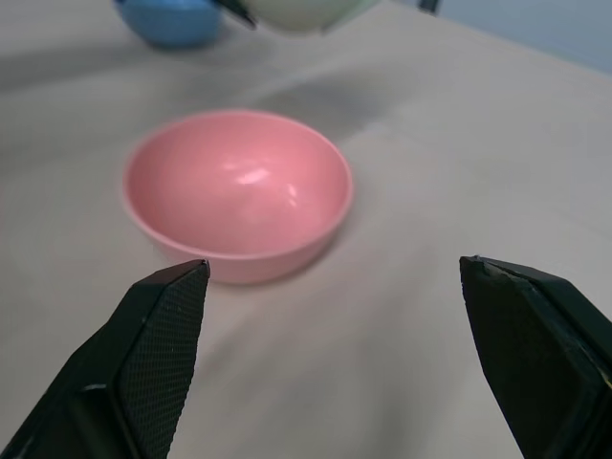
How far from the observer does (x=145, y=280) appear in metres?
0.079

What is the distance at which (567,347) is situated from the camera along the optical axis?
0.198ft

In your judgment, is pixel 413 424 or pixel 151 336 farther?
pixel 413 424

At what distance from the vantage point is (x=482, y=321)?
0.087 metres

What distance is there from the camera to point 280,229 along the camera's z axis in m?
0.264

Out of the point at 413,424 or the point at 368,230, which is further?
the point at 368,230

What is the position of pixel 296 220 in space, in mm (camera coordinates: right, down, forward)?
(-3, -6, 269)

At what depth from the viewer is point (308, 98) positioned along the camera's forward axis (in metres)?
0.399

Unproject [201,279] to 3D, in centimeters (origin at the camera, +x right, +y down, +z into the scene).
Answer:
(-2.5, 1.3, 9.6)

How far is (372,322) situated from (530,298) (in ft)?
0.511

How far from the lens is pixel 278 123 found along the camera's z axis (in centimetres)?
27.0

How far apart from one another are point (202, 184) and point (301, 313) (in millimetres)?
116

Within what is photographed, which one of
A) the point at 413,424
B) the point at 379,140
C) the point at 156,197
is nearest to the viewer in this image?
the point at 413,424

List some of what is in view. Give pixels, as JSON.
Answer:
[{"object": "blue bowl", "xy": [172, 20]}]

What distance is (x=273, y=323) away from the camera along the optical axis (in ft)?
0.709

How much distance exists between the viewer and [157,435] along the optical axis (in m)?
0.067

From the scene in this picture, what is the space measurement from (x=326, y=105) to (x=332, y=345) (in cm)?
26.6

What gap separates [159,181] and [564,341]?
230 millimetres
